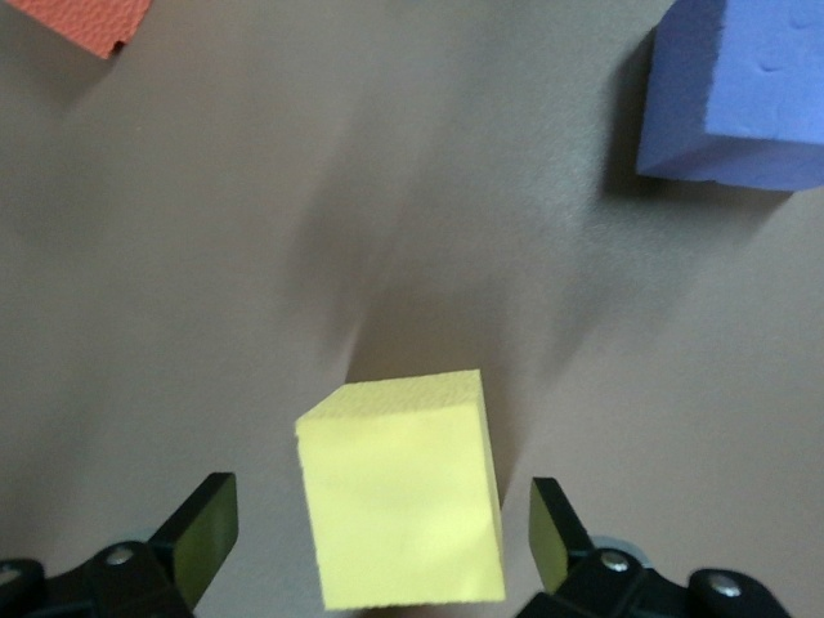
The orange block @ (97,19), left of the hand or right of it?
Left.
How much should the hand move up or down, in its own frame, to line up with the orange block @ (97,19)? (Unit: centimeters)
Up by 17.8 cm.
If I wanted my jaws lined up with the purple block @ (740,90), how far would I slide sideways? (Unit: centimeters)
Right by 10.0 cm.
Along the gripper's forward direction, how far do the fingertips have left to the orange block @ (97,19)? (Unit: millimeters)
53 mm.
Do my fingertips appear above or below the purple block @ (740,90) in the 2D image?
Below.
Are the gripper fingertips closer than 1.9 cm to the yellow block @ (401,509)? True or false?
True.
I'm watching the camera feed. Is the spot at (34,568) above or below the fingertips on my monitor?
Below.
